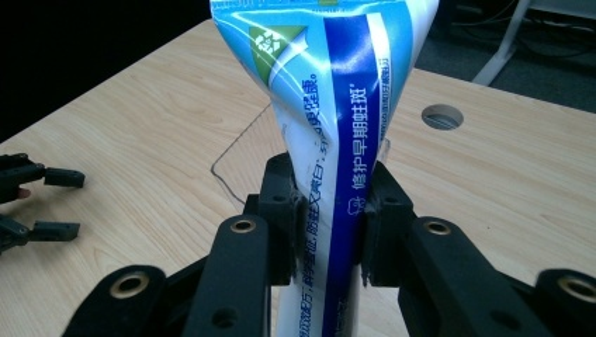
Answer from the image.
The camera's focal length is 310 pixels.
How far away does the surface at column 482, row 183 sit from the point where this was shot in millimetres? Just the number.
316
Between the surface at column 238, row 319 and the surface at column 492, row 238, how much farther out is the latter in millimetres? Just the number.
231
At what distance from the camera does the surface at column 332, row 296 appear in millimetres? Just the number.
88
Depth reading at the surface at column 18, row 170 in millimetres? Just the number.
343
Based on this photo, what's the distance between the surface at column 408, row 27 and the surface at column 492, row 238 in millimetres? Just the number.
275
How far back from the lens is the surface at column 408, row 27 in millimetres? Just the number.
71
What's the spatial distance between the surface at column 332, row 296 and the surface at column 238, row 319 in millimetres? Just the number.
46
